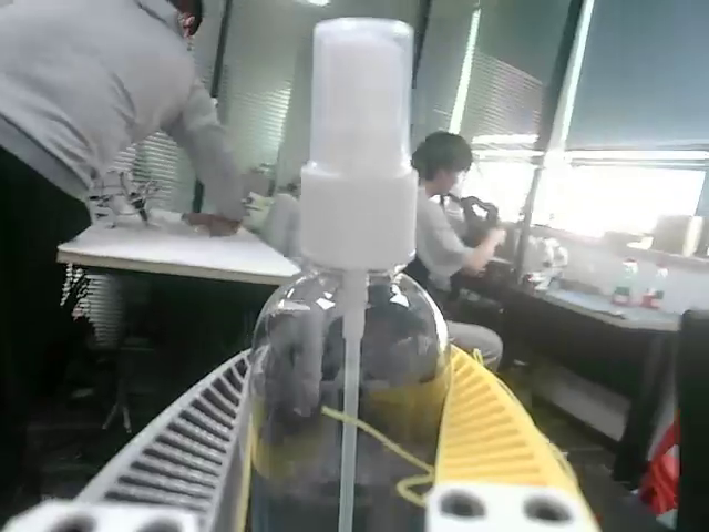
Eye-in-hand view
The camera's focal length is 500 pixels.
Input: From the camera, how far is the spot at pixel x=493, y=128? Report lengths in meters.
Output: 2.960 m.
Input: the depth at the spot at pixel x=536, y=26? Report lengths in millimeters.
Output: 2913 mm.
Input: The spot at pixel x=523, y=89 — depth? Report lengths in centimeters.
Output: 295.9 cm.
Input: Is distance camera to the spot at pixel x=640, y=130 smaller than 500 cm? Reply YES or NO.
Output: YES.
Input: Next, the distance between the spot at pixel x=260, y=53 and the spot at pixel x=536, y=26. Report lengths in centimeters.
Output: 160.1 cm.
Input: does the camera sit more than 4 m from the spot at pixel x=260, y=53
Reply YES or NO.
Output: NO.
